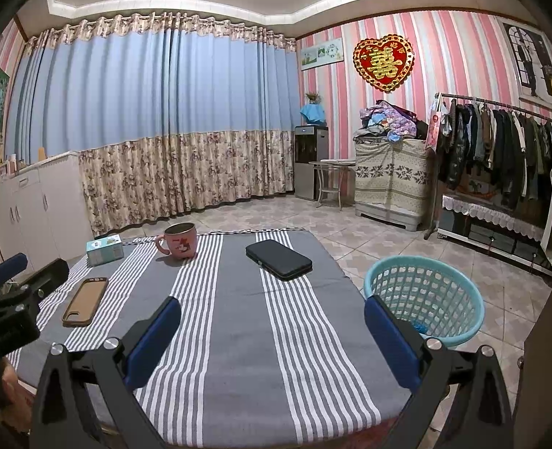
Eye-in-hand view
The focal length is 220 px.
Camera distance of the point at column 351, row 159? 267 cm.
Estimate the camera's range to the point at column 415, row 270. 42 cm.
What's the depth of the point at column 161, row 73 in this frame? 183 cm.
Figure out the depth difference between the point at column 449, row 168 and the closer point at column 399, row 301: 98 cm.
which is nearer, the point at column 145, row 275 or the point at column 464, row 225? The point at column 145, row 275.
